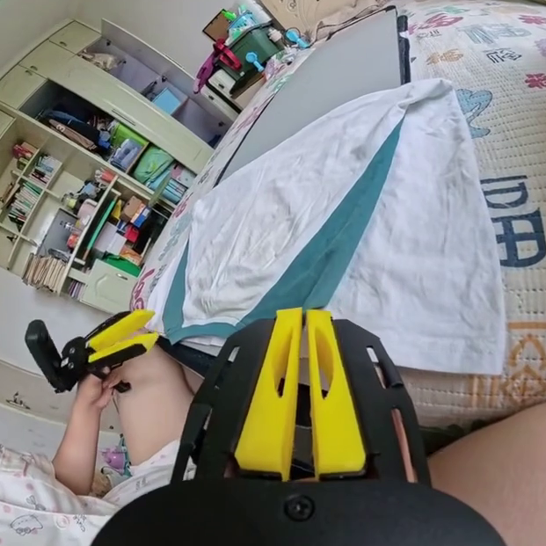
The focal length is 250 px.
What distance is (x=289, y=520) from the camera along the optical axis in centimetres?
3.4

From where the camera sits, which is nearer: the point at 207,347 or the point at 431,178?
the point at 431,178

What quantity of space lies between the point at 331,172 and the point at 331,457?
0.323 meters

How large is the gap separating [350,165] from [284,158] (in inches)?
6.99

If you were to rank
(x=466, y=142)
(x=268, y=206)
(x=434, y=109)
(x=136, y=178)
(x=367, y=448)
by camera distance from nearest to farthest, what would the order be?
(x=367, y=448)
(x=466, y=142)
(x=434, y=109)
(x=268, y=206)
(x=136, y=178)

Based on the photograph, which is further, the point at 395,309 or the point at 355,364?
the point at 395,309

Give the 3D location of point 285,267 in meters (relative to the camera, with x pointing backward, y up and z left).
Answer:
(-0.288, 0.006, -0.014)

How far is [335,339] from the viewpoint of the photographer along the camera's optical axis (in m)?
0.093

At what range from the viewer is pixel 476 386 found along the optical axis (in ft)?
0.413

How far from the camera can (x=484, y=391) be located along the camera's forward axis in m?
0.122

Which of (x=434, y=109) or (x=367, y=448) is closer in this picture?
(x=367, y=448)

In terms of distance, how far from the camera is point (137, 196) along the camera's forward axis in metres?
2.625

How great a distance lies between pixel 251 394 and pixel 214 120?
3.906 meters

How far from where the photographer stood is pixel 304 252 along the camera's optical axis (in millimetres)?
275

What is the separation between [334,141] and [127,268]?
2.874 m

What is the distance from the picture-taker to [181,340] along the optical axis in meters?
0.408

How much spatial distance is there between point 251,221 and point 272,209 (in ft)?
0.163

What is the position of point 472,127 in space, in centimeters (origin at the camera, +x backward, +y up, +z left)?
(-20.8, 18.6, -22.4)

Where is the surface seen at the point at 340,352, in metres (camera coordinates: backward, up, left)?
(-0.086, -0.029, -0.025)

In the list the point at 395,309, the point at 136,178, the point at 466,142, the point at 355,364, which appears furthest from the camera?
the point at 136,178

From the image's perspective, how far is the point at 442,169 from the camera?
0.675ft

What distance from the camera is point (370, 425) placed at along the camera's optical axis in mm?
58

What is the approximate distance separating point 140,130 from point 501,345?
10.970 ft
